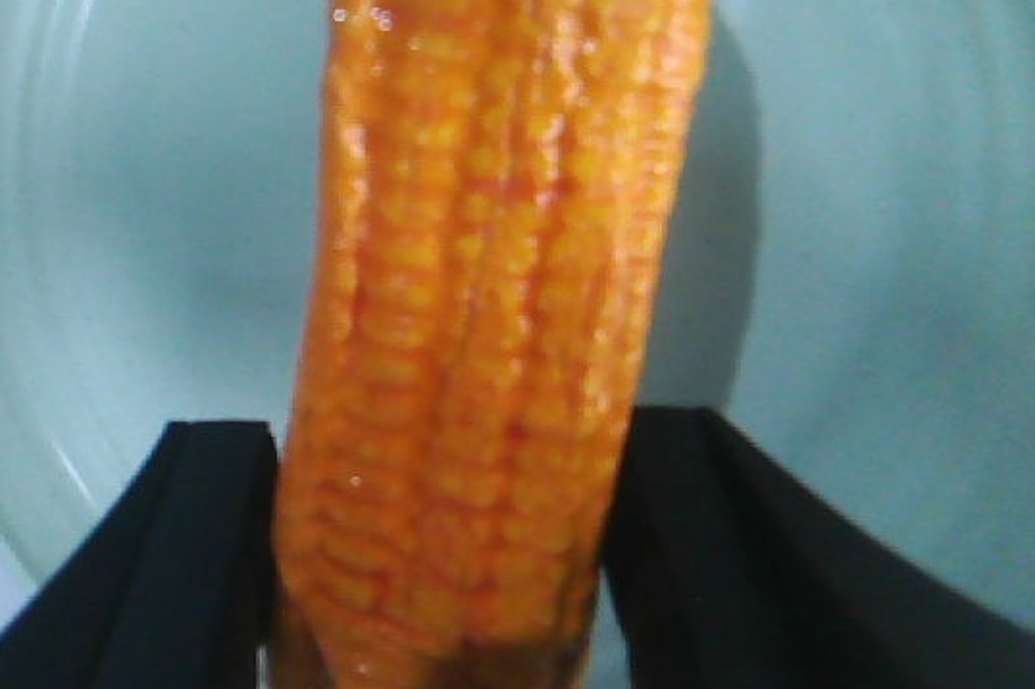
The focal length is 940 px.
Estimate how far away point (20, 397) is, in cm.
17.5
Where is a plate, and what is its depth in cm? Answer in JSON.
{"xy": [79, 176], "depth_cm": 18.2}
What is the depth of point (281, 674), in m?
0.11
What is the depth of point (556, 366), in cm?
9.7
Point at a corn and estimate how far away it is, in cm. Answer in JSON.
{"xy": [501, 274], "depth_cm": 9.6}
